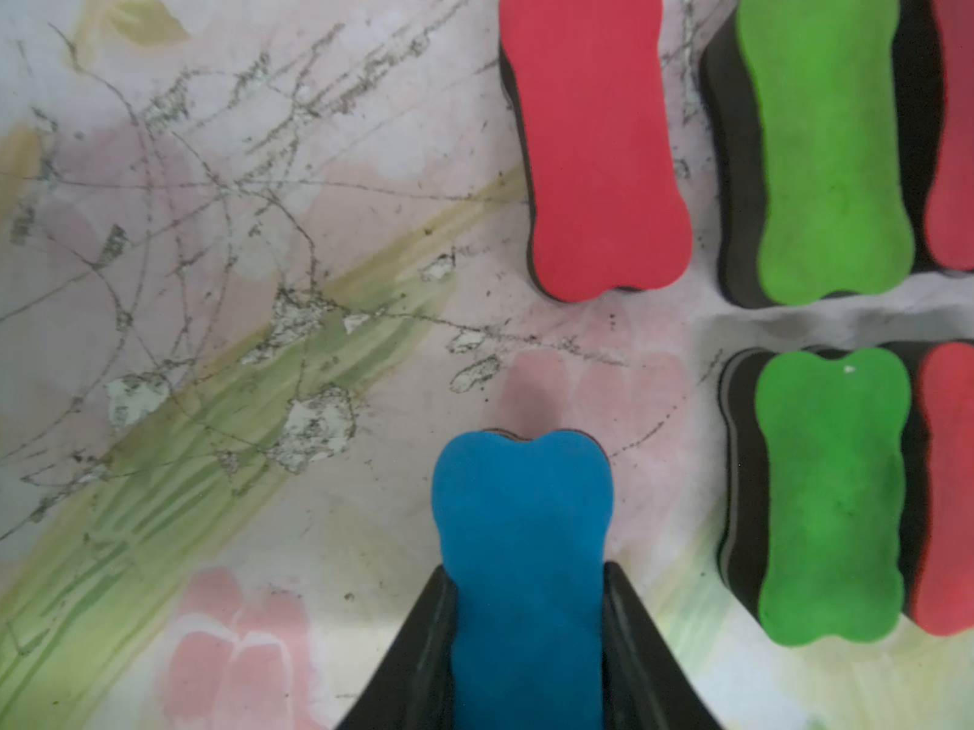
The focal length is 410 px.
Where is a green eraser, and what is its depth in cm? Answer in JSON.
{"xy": [832, 499], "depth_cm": 10.5}
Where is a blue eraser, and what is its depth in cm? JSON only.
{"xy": [522, 569], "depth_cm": 8.3}
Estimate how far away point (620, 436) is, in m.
0.120
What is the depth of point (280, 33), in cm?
11.1
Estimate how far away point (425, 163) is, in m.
0.114
